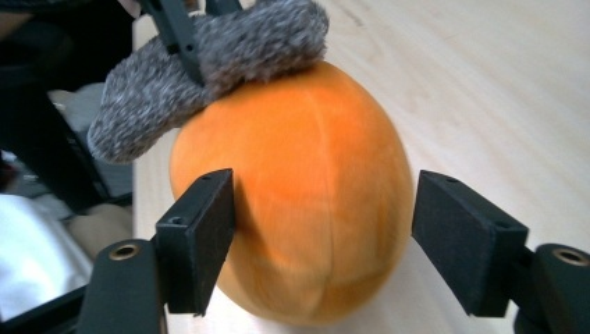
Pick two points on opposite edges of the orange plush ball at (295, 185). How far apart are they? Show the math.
True size ≈ 10.4 cm
Edges: (246, 83), (355, 307)
Size in the image = √((355 − 246)² + (307 − 83)²) = 249 px
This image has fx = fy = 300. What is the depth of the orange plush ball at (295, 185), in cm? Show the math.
Depth = focal length × true size / size in the image = 300 × 10.4 / 249 = 12.5 cm
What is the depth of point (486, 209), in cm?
7.3
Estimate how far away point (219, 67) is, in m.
0.123
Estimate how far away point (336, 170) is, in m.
0.108
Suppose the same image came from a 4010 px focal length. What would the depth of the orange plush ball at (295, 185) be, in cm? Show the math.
Depth = focal length × true size / size in the image = 4010 × 10.4 / 249 = 167.5 cm
